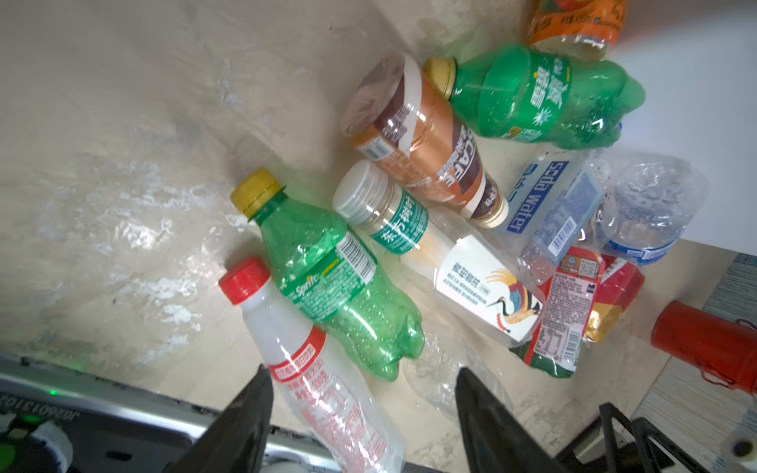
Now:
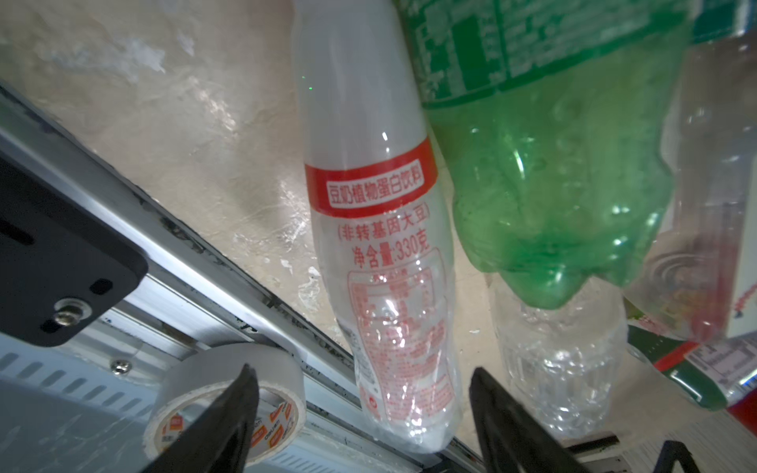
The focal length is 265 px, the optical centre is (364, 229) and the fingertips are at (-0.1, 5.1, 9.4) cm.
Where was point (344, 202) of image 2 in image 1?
[284, 375]
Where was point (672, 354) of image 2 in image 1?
[528, 351]
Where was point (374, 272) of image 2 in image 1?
[308, 400]
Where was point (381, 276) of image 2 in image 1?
[311, 400]
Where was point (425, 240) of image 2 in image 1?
[325, 374]
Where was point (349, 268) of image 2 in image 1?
[297, 402]
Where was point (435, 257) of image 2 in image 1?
[335, 379]
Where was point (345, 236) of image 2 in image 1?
[290, 389]
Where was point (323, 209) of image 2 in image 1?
[277, 380]
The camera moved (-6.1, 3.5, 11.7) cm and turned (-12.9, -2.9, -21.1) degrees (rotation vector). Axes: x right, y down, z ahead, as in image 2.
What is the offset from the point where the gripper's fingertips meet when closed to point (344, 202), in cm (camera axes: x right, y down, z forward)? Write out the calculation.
Match in image 1: (284, 375)
Lens distortion: small
Corrected for the turn = (284, 375) rotated by (12.9, 2.9, 21.1) degrees = (271, 273)
Disparity in x = 271 - 344 = -73 px
Pixels from centre = 271 - 364 = -93 px
Depth = (focal length * move right - pixels from centre * move ahead) / disparity = (265 * (-6.1) - (-93) * 11.7) / (-73) = (-1616.5 - (-1088.1)) / (-73) = -528.4 / (-73) = 7.2 cm
Right of the camera = (x - centre x) * depth / focal length = (344 - 364) * 7.2 / 265 = -0.5 cm
Down from the camera = (y - centre y) * depth / focal length = (202 - 229) * 7.2 / 265 = -0.7 cm
From the fingertips = (right, down, depth) - fingertips = (-0.5, -0.7, 7.2) - (-0.1, 5.1, 9.4) = (-0.4, -5.8, -2.2) cm
Would the fingertips close on that exact spot? no
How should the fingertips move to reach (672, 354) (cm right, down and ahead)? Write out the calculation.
Match in image 1: (528, 351)
Lens distortion: small
Corrected for the turn = (528, 351) rotated by (12.9, 2.9, 21.1) degrees = (489, 336)
Disparity in x = 489 - 672 = -183 px
Pixels from centre = 489 - 364 = 125 px
Depth = (focal length * move right - pixels from centre * move ahead) / disparity = (265 * (-6.1) - 125 * 11.7) / (-183) = (-1616.5 - 1462.5) / (-183) = -3079 / (-183) = 16.8 cm
Right of the camera ≈ 19.6 cm
Down from the camera ≈ 7.4 cm
From the fingertips = (right, down, depth) - fingertips = (19.6, 7.4, 16.8) - (-0.1, 5.1, 9.4) = (19.7, 2.3, 7.4) cm
Would the fingertips close on that exact spot? no
